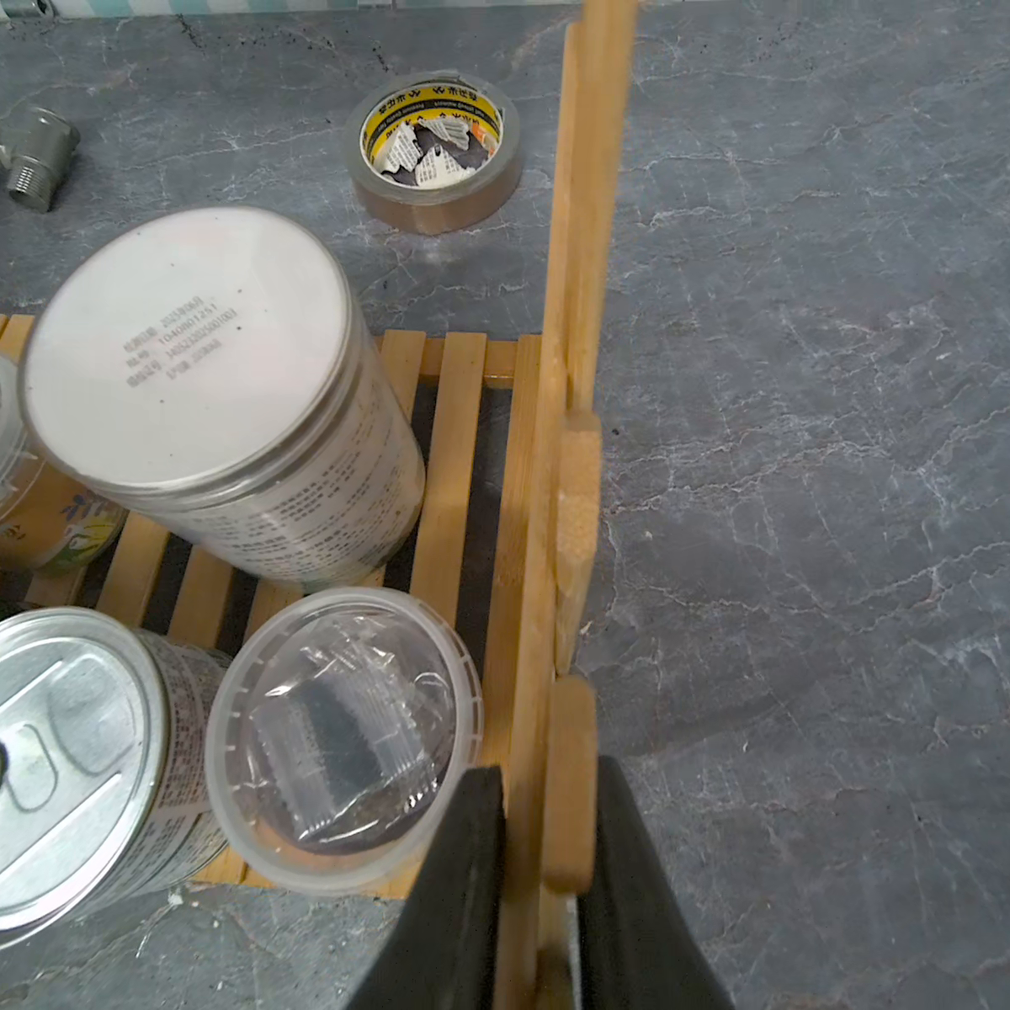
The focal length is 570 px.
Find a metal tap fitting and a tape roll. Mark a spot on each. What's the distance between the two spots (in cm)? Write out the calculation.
Metal tap fitting: pixel (34, 138), depth ≈ 32.6 cm
Tape roll: pixel (421, 191), depth ≈ 31.1 cm
Difference in the image plane ≈ 23.1 cm
Depth difference = 32.6 - 31.1 = 1.5 cm
Total distance = √(difference in the image plane² + depth difference²) = √(23.1² + 1.5²) = 23.1 cm
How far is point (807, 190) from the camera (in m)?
0.330
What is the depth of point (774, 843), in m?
0.209
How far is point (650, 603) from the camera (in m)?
0.242
